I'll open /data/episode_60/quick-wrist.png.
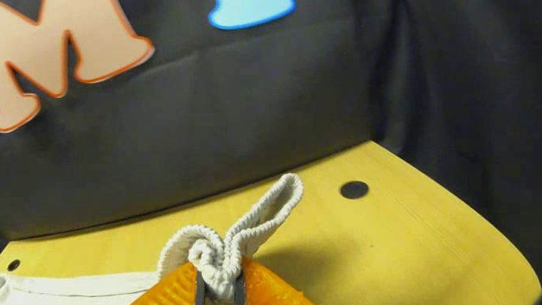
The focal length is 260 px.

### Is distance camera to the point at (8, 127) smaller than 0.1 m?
no

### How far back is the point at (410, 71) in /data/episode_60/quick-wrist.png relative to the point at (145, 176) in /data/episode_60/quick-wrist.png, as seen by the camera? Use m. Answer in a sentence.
The depth offset of the point at (410, 71) in /data/episode_60/quick-wrist.png relative to the point at (145, 176) in /data/episode_60/quick-wrist.png is 0.091 m.

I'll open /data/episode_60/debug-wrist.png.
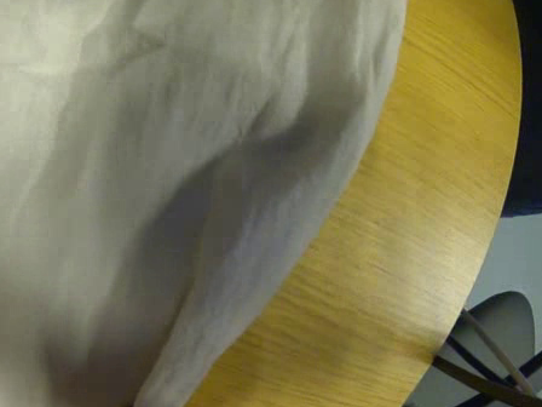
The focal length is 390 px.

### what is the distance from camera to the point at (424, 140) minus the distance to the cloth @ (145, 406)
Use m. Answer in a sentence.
The extra depth of the point at (424, 140) over the cloth @ (145, 406) is 0.026 m.

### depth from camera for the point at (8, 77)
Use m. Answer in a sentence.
Seen from the camera, the point at (8, 77) lies at a depth of 0.093 m.

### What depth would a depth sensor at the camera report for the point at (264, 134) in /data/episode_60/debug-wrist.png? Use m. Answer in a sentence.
The camera sees the point at (264, 134) in /data/episode_60/debug-wrist.png at a depth of 0.120 m.

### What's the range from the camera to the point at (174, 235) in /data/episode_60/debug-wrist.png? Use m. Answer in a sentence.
Measured from the camera, the point at (174, 235) in /data/episode_60/debug-wrist.png is 0.113 m away.

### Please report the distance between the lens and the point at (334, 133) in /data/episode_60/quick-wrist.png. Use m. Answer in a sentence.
The depth at the point at (334, 133) in /data/episode_60/quick-wrist.png is 0.548 m.

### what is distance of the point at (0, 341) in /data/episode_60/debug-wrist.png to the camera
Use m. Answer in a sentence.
The distance from the camera to the point at (0, 341) in /data/episode_60/debug-wrist.png is 0.097 m.

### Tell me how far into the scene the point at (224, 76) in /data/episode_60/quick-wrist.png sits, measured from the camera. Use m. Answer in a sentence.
Measured from the camera, the point at (224, 76) in /data/episode_60/quick-wrist.png is 0.433 m away.

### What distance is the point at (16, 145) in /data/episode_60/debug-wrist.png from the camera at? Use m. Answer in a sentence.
From where the picture was taken, the point at (16, 145) in /data/episode_60/debug-wrist.png is about 0.096 m away.

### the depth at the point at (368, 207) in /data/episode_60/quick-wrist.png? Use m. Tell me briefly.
The depth of the point at (368, 207) in /data/episode_60/quick-wrist.png is 0.408 m.

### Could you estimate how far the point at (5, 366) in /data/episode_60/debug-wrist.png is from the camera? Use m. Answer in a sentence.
The point at (5, 366) in /data/episode_60/debug-wrist.png is at a depth of 0.098 m.

